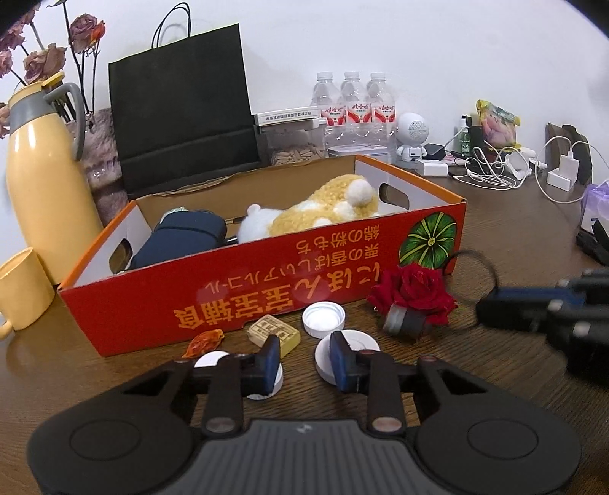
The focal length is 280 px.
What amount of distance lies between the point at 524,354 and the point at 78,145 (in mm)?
539

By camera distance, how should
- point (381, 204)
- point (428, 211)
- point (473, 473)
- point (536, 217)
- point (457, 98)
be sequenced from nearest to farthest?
1. point (473, 473)
2. point (428, 211)
3. point (381, 204)
4. point (536, 217)
5. point (457, 98)

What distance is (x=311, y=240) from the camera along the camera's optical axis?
0.179m

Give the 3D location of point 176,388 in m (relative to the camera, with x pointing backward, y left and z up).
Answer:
(-0.075, 0.039, -0.035)

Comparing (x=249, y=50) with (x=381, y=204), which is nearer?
(x=381, y=204)

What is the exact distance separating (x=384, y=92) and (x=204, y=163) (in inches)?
16.17

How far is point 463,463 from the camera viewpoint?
0.042m

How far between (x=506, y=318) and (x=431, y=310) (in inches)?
2.32

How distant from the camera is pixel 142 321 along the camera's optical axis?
0.585 feet

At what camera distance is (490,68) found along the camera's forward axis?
0.532 metres

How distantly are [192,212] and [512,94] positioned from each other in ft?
3.275

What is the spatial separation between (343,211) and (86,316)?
0.692 feet

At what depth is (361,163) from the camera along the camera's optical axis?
372 millimetres

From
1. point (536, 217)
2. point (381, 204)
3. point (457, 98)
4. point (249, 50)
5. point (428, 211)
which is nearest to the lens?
point (428, 211)

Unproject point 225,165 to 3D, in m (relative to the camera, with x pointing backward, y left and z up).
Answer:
(-0.455, 0.139, 0.191)

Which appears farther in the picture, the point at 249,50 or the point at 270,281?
the point at 249,50

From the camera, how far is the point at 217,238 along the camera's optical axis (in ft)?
0.840

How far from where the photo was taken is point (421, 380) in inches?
3.36

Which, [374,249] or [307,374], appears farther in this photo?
[374,249]

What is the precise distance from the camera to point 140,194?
0.436 m

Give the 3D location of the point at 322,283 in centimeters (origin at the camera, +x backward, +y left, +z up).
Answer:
(-20.1, -1.3, -0.6)

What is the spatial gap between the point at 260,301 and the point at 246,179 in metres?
0.227

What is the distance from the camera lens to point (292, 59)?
1.533 feet
